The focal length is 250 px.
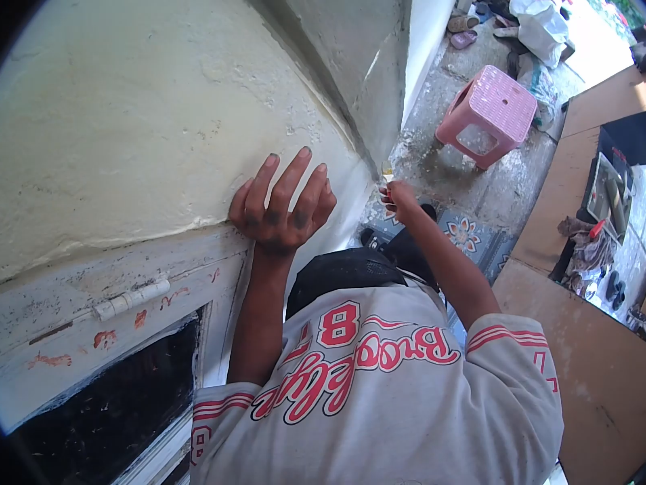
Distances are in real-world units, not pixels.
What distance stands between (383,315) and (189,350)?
0.959 feet

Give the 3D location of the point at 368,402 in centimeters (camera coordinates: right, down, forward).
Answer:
(4.1, 15.0, 19.6)

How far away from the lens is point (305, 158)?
236 millimetres

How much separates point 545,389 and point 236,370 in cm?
42.3

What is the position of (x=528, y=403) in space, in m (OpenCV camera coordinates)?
(0.192, 0.153, 0.135)

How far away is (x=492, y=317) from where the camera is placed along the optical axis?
29.8 centimetres

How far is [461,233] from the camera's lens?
120.9 cm

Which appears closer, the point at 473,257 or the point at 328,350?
the point at 328,350

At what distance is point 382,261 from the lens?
438 mm

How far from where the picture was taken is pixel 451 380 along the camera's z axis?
0.200 metres

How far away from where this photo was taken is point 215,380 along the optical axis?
16.23 inches

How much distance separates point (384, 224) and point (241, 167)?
3.885 ft

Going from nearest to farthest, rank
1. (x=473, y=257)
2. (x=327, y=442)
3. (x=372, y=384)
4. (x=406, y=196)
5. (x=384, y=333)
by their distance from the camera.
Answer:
1. (x=327, y=442)
2. (x=372, y=384)
3. (x=384, y=333)
4. (x=406, y=196)
5. (x=473, y=257)

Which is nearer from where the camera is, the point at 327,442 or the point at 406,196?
the point at 327,442

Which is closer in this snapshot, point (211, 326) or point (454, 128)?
point (211, 326)

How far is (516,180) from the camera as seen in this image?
41.90 inches

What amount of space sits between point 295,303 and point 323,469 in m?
0.307

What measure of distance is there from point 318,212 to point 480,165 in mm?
1234

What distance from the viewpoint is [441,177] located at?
47.24 inches

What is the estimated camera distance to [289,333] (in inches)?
16.11

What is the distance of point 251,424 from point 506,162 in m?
1.566

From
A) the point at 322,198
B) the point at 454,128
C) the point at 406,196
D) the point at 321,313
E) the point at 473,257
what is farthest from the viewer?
the point at 473,257

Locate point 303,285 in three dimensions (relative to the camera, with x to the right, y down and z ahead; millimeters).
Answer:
(-34, 76, 434)
